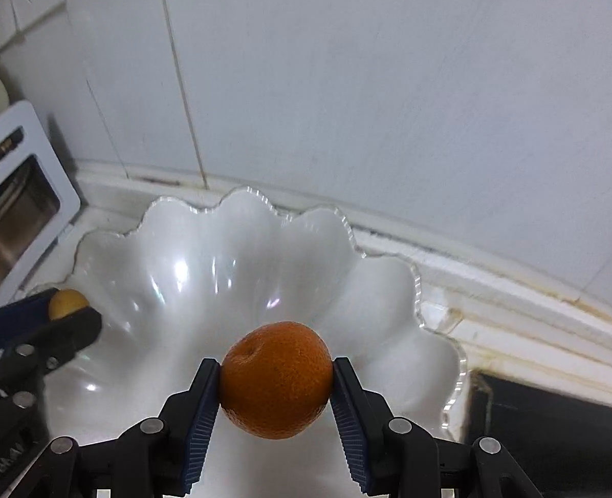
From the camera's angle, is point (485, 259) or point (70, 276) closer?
point (70, 276)

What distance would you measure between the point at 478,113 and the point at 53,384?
317 mm

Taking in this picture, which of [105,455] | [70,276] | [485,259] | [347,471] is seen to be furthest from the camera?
[485,259]

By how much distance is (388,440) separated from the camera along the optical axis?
68mm

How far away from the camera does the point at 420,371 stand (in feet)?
0.535

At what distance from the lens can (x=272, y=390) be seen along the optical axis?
9.4 cm

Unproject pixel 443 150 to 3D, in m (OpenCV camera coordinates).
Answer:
(0.083, -0.060, 0.171)

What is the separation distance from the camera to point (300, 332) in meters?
0.113

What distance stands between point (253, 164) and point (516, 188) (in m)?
0.186

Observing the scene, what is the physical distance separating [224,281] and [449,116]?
7.40 inches

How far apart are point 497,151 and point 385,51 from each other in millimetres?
84

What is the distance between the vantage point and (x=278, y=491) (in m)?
0.148

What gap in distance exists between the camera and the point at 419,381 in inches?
6.34

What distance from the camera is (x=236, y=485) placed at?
5.92 inches

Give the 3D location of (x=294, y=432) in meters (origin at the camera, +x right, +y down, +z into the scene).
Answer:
(-0.003, 0.064, 0.098)

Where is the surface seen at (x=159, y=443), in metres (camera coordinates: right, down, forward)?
(-0.037, 0.049, 0.063)

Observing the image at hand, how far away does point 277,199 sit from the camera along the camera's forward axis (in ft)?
0.820

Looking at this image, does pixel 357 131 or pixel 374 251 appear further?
pixel 374 251

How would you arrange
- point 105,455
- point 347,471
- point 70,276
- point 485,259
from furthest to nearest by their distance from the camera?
point 485,259 > point 70,276 > point 347,471 > point 105,455

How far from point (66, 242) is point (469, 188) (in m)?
0.397

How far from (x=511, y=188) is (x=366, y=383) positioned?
15.7 cm

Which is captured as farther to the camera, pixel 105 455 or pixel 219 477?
pixel 219 477

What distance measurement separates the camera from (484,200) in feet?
0.597
